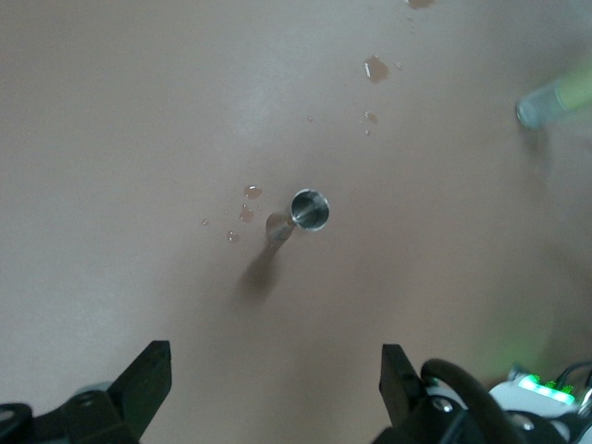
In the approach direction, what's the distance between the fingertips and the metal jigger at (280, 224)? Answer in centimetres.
36.3
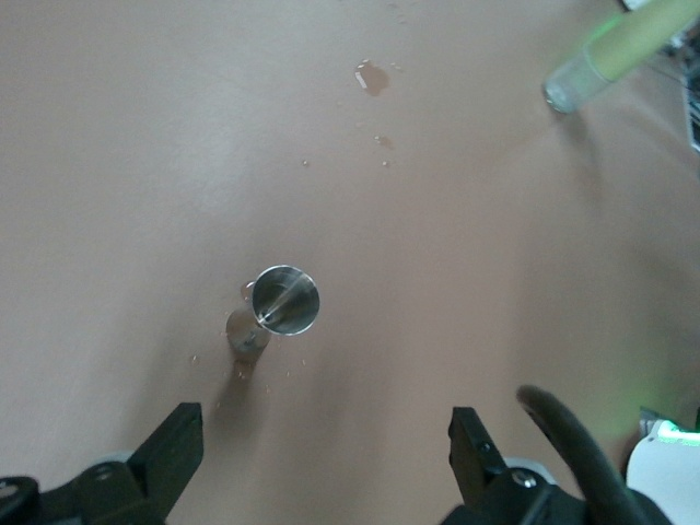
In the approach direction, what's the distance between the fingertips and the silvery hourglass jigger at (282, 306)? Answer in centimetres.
13.3
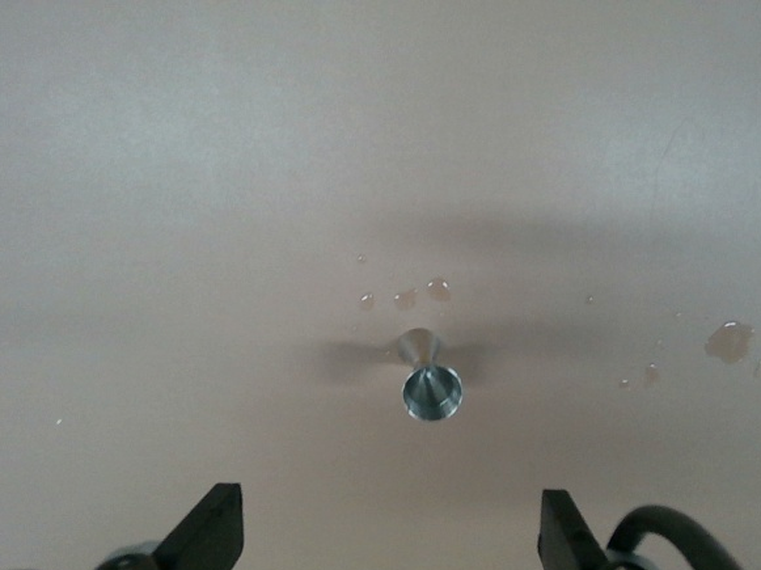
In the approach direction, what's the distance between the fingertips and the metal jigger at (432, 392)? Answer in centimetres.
24.3
